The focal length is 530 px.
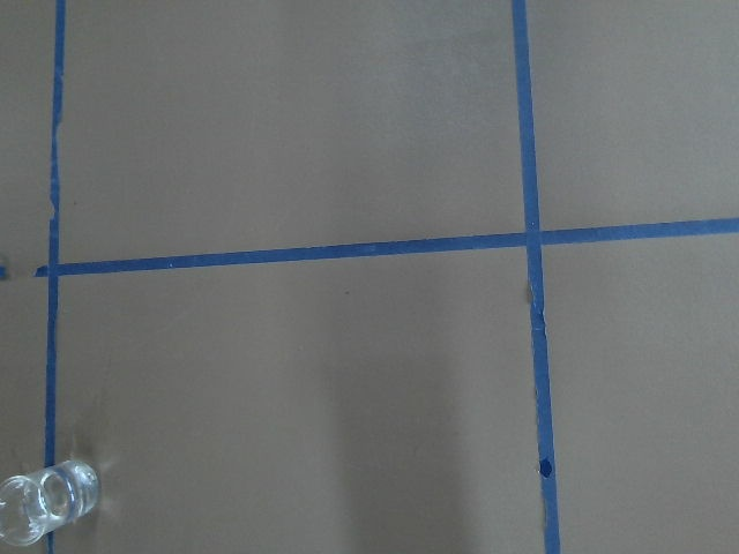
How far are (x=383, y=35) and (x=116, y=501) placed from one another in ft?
1.423

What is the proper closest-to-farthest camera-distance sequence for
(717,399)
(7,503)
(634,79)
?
(717,399) → (634,79) → (7,503)

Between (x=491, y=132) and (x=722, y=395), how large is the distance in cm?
24.0

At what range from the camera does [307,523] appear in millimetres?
401

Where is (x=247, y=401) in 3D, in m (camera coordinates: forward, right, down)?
(0.419, -0.097, 0.099)

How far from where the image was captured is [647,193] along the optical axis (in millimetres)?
374

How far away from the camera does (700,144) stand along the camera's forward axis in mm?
369

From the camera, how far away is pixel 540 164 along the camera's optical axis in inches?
15.33

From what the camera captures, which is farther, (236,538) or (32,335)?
(32,335)

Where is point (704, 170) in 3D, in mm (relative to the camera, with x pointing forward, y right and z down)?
(368, 231, -72)

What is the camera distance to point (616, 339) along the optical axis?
37.0 cm

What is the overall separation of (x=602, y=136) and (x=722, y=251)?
4.42 inches

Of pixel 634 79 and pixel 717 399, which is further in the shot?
pixel 634 79

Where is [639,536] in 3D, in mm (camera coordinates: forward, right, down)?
(358, 180, 176)

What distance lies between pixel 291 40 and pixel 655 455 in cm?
41.2

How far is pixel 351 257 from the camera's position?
1.350 feet

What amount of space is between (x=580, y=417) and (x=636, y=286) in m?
0.099

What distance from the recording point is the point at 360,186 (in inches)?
16.32

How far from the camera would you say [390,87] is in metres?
0.416

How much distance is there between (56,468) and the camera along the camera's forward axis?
0.422 meters

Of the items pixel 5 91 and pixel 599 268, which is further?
pixel 5 91

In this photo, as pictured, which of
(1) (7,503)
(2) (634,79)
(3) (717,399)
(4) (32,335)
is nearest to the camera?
(3) (717,399)

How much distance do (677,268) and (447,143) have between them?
0.602 feet
